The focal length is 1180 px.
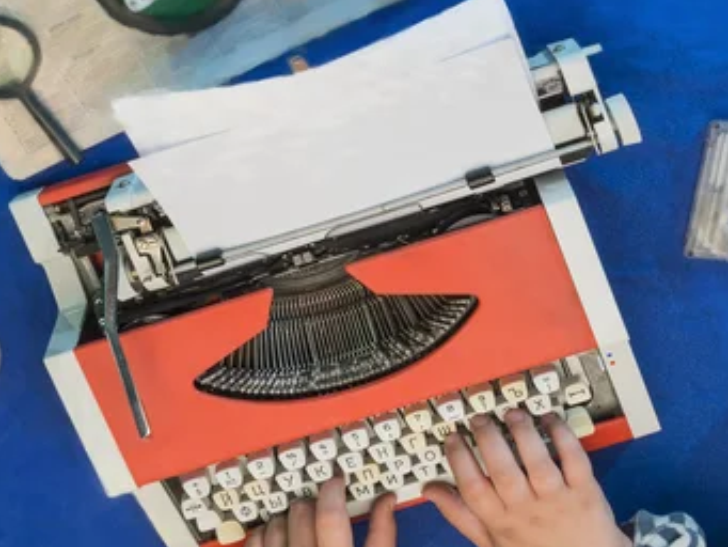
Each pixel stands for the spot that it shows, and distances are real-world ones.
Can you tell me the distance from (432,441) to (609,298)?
255mm

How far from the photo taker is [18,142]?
116cm

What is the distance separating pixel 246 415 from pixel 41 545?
39 cm

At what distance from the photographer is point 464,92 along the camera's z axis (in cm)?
90

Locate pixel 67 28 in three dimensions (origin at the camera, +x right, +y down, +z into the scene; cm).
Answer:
(-28, -23, 112)

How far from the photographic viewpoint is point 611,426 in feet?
3.85

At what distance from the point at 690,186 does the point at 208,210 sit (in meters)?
0.50

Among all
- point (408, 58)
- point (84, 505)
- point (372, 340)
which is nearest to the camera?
point (408, 58)

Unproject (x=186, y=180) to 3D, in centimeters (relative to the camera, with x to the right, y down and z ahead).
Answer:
(-14, -7, 93)

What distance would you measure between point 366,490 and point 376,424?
113 mm

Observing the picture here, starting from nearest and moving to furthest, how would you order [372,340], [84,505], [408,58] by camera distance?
[408,58], [372,340], [84,505]

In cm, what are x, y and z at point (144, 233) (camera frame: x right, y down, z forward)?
(-19, -3, 103)

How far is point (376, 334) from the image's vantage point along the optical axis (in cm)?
111

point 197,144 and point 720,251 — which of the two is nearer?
point 197,144

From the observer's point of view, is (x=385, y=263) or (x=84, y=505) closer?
(x=385, y=263)

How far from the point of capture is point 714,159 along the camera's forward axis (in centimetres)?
116

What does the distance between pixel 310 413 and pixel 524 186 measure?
0.28m

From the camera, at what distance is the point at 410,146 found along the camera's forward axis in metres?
0.93

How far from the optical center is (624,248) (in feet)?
3.93

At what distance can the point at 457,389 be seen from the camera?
110 cm

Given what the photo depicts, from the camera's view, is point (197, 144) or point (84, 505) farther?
point (84, 505)

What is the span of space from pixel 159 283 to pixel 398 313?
0.74 feet

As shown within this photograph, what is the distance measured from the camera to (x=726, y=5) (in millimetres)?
1111
